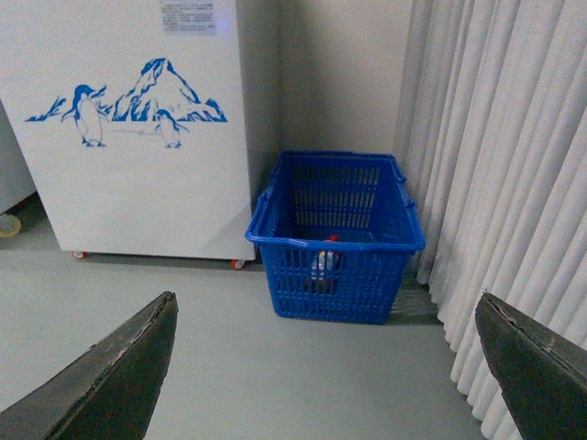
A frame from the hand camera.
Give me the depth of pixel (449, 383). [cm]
Looks like 69.9 cm.
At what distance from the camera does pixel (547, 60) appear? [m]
Roughly 0.424 m.
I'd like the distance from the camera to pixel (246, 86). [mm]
Roughly 739 mm.
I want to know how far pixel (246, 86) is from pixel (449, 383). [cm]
roughly 71.0 cm
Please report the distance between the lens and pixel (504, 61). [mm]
513 mm.
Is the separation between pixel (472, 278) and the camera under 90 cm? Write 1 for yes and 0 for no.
1
